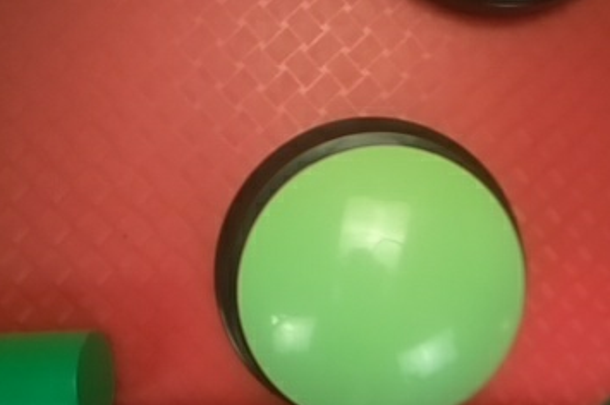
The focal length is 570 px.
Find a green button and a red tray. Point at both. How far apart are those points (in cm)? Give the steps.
Green button: pixel (382, 287), depth ≈ 14.0 cm
Red tray: pixel (115, 31), depth ≈ 15.6 cm
Difference across the image ≈ 10.4 cm
Depth difference = 15.6 − 14.0 = 1.6 cm
Total distance = √(difference across the image² + depth difference²) = √(10.4² + 1.6²) = 10.5 cm
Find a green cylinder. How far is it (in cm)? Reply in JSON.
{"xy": [4, 386], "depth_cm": 14.0}
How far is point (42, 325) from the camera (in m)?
0.165
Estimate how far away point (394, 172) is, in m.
0.137
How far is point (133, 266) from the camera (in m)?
0.165
